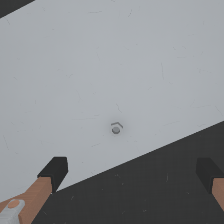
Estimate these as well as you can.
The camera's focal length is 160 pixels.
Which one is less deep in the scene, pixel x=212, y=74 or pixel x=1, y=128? pixel x=212, y=74
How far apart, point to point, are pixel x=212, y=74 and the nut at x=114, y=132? ~0.174 metres
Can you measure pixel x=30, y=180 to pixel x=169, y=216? ~0.255 metres
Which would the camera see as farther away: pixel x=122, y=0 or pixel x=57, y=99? pixel x=57, y=99
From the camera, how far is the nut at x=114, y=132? ~0.253 metres
